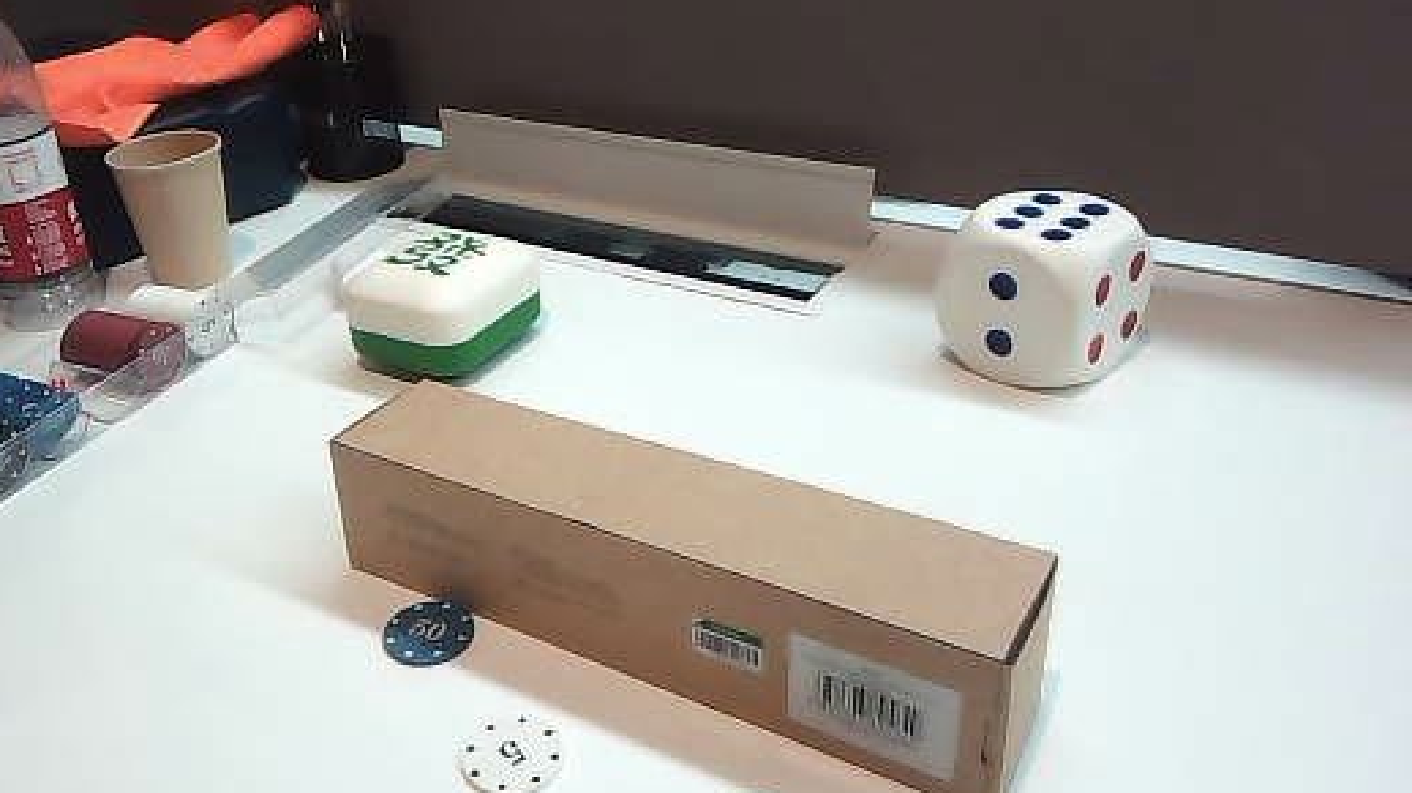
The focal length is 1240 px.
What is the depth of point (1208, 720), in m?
0.446
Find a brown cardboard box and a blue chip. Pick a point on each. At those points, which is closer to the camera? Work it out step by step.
Brown cardboard box: at (876, 633), depth: about 41.2 cm
Blue chip: at (426, 633), depth: about 52.0 cm
Compare the depths: 41.2 < 52.0
Answer: brown cardboard box
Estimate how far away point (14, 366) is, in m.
0.768
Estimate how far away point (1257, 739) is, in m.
0.437
